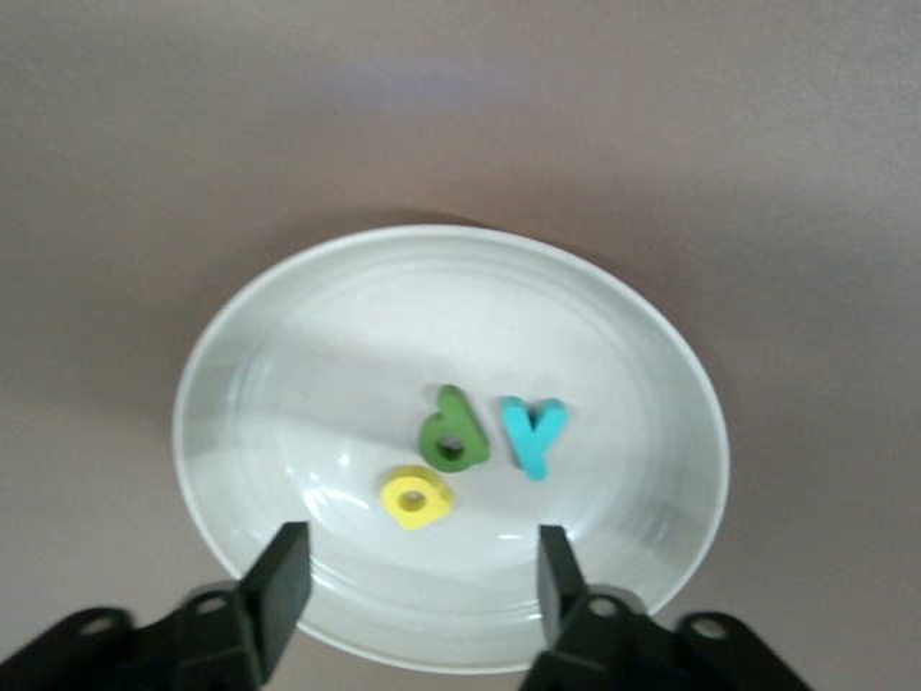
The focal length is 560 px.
- end effector lateral offset to the beige plate at (232, 375): 7.1 cm to the left
- forward reach from the jaw tips to the beige plate at (232, 375): 4.0 cm
